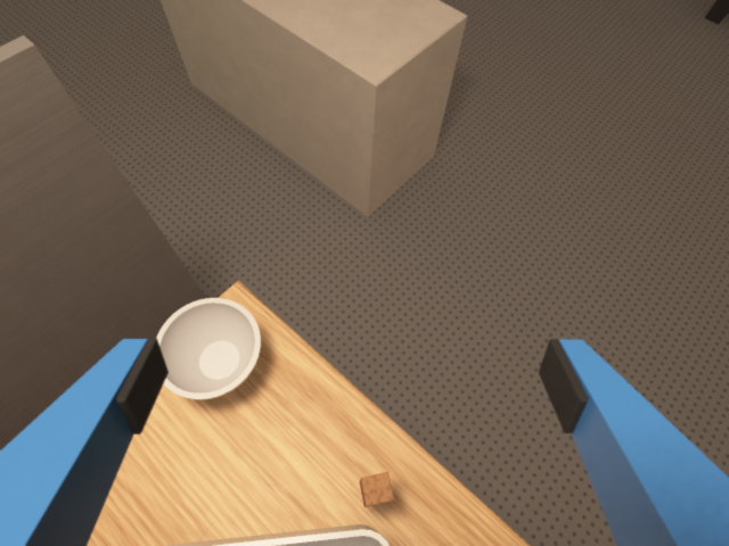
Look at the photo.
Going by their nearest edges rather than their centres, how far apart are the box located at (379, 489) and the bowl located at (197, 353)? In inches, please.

4.9 inches

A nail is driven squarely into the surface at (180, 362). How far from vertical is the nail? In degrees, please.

57°

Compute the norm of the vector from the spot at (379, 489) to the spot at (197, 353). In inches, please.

8.4 inches

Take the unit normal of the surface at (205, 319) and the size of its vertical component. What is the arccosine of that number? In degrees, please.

63°

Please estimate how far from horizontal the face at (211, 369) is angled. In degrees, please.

0°

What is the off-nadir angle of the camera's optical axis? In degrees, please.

27°

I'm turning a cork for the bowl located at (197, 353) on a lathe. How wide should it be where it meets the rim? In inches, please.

3.2 inches

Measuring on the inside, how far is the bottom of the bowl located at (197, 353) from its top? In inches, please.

1.6 inches

